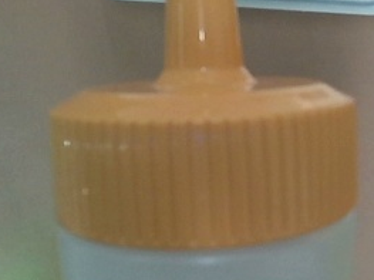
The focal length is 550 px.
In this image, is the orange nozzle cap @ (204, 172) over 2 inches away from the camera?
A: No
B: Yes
B
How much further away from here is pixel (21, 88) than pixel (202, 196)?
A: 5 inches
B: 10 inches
B
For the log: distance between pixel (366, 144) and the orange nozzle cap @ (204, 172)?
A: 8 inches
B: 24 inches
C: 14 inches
A
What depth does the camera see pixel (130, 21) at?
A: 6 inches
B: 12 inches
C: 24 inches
B
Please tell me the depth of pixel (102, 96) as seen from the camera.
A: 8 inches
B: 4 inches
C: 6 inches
B
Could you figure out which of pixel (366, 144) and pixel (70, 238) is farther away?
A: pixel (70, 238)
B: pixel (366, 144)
B
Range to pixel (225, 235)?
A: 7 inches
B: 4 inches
B
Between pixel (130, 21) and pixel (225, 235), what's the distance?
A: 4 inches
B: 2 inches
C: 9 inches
C
